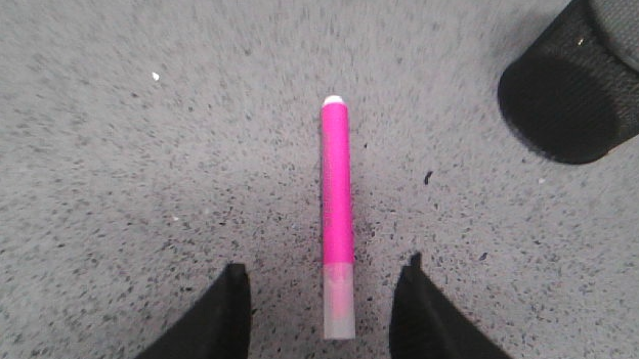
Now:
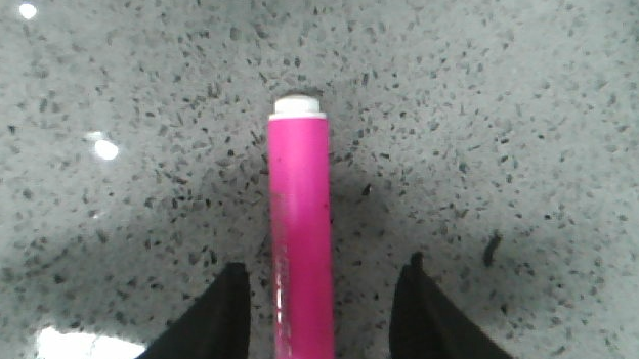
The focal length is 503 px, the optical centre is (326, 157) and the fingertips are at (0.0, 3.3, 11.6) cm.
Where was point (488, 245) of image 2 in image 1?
[426, 176]
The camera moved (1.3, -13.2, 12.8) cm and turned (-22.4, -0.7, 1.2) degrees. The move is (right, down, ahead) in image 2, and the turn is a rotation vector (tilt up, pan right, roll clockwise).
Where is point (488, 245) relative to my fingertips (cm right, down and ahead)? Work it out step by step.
Same point in image 1: (426, 176)
Lens distortion: small
Corrected for the turn = (426, 176) rotated by (22.4, 0.7, -1.2) degrees = (438, -31)
Parallax in y = -31 - 245 = -276 px
Pixels from centre = -31 - 157 = -188 px
Depth = (focal length * move down - pixels from centre * move ahead) / parallax = (503 * (-13.2) - (-188) * 12.8) / (-276) = (-6639.6 - (-2406.4)) / (-276) = -4233.2 / (-276) = 15.3 cm
Right of the camera = (x - centre x) * depth / focal length = (488 - 326) * 15.3 / 503 = 4.9 cm
Down from the camera = (y - centre y) * depth / focal length = (245 - 157) * 15.3 / 503 = 2.7 cm
Offset = (right, down, depth) - fingertips = (4.9, 2.7, 15.3) - (0.0, 3.3, 11.6) = (4.9, -0.6, 3.7) cm
Between the fingers? no
